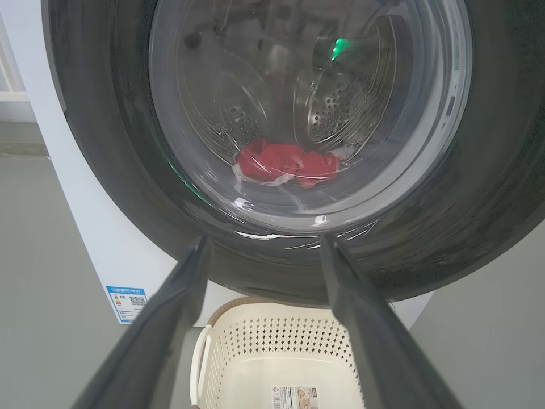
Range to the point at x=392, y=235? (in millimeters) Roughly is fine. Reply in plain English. The distance between the lens and the point at x=392, y=235 is 355 mm.
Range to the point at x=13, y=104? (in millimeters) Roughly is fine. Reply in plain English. The distance between the lens and the point at x=13, y=104 is 1166 mm.
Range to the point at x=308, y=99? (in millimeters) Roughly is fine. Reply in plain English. The distance between the lens and the point at x=308, y=99 is 394 mm.
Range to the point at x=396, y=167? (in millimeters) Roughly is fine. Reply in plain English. The distance between the lens and the point at x=396, y=167 is 372 mm.
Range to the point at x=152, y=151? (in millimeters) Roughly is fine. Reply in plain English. The distance between the lens and the point at x=152, y=151 is 336 mm.
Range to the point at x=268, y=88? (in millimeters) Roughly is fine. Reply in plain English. The distance between the lens and the point at x=268, y=88 is 384 mm.
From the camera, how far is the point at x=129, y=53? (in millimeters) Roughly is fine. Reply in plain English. As far as I can tell, the point at x=129, y=53 is 285 mm from the camera.
